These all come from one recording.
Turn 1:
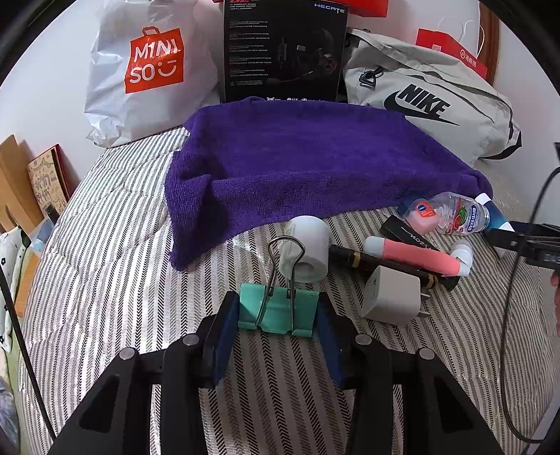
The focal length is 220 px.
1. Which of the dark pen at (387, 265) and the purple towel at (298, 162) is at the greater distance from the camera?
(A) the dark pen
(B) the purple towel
B
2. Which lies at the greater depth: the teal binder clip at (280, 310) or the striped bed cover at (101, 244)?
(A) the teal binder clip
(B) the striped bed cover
B
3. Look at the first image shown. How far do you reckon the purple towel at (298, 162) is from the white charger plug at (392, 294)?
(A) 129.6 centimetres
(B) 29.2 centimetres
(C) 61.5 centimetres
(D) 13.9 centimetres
D
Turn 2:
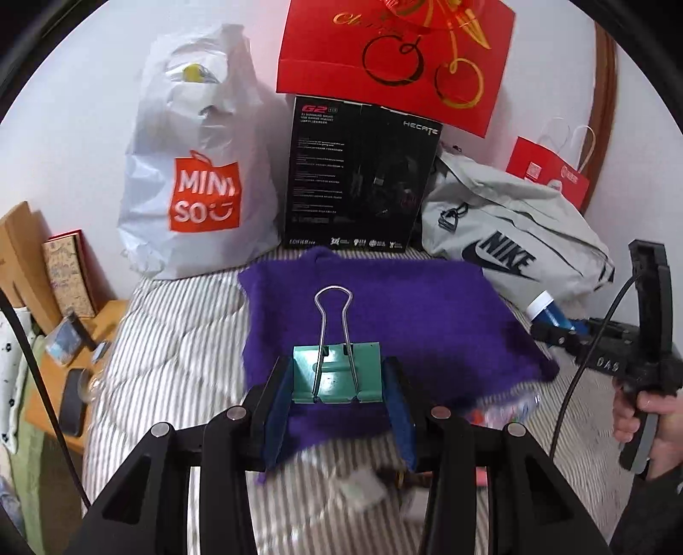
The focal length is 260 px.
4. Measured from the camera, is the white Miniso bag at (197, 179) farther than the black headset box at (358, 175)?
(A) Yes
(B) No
B
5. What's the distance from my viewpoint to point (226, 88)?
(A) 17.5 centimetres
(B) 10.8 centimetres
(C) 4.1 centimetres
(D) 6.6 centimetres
A
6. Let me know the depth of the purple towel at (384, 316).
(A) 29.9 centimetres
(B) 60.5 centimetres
A
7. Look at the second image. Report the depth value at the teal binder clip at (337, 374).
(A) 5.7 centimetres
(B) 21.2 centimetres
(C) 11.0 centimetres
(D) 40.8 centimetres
C
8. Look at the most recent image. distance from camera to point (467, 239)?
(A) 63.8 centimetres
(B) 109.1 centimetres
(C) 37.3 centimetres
C
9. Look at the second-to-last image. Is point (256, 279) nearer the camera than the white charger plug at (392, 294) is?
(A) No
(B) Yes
A
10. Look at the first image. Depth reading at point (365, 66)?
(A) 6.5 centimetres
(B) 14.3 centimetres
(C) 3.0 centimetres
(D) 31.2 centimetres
D
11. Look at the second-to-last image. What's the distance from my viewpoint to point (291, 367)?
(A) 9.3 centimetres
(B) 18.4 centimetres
A
